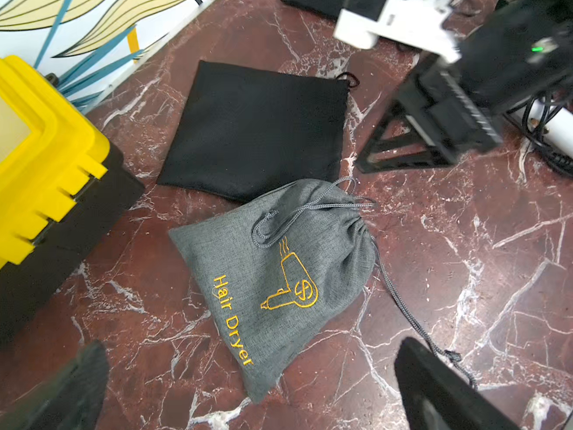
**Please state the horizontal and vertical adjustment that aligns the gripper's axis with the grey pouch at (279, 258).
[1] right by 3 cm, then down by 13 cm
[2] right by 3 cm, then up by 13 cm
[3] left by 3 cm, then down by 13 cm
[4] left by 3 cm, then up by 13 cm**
1

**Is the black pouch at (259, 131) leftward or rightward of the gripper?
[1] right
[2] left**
1

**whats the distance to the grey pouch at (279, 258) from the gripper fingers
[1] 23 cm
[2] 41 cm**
1

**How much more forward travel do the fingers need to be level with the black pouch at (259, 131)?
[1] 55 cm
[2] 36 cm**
2

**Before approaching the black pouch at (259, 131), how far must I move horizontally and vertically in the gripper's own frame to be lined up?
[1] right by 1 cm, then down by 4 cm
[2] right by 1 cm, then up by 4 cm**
1

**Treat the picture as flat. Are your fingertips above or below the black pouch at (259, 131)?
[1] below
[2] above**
1

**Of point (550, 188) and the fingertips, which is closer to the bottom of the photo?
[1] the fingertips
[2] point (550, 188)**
1

